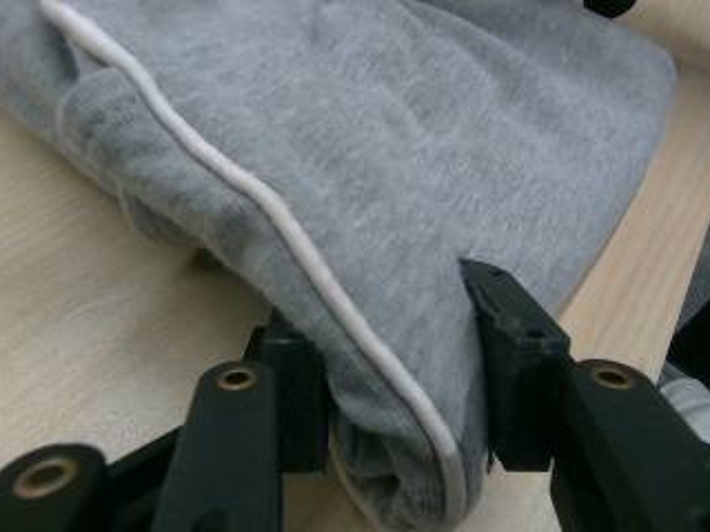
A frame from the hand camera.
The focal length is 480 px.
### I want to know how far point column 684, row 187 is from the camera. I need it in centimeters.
18.4 centimeters

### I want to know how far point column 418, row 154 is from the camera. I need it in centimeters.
12.9 centimeters

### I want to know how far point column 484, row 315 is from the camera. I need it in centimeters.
8.5 centimeters

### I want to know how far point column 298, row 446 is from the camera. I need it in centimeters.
7.5 centimeters

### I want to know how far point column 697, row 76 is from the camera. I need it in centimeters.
24.4 centimeters

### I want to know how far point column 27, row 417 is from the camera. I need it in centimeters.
9.1 centimeters

